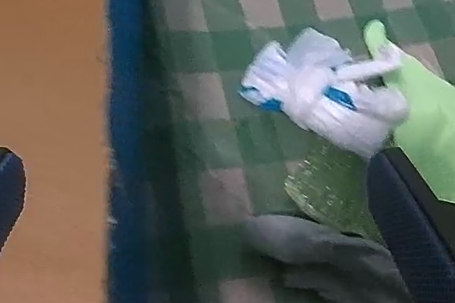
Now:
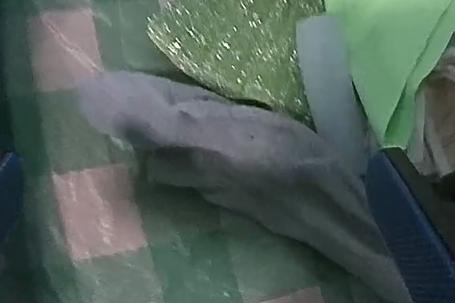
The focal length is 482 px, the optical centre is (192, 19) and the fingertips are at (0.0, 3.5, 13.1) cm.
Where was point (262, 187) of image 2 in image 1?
[357, 288]
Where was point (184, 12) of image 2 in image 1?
[309, 174]
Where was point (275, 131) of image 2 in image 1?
[366, 252]
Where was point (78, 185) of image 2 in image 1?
[236, 288]
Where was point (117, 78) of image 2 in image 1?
[266, 219]
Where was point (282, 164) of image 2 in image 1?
[373, 273]
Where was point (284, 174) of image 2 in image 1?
[374, 279]
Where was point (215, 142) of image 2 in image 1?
[329, 259]
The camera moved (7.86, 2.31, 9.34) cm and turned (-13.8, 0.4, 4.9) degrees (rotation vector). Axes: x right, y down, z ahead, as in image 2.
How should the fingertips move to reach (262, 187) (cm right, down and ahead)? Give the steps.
Same point in image 1: (357, 288)
Lens distortion: too large to triangulate
Depth by eye: about 17.4 cm
Right of the camera: about 2.7 cm
Down from the camera: about 6.4 cm
From the fingertips = (right, down, depth) - fingertips = (2.7, 6.4, 17.4) - (0.0, 3.5, 13.1) = (2.7, 2.9, 4.3) cm
Between the fingers? no
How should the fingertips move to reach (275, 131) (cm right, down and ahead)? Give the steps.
Same point in image 1: (366, 252)
Lens distortion: too large to triangulate
Depth by eye: about 17.2 cm
Right of the camera = (x - centre x) * depth / focal length = (275 - 192) * 17.2 / 482 = 3.0 cm
Down from the camera = (y - centre y) * depth / focal length = (131 - 19) * 17.2 / 482 = 4.0 cm
From the fingertips = (right, down, depth) - fingertips = (3.0, 4.0, 17.2) - (0.0, 3.5, 13.1) = (3.0, 0.5, 4.1) cm
Between the fingers? no
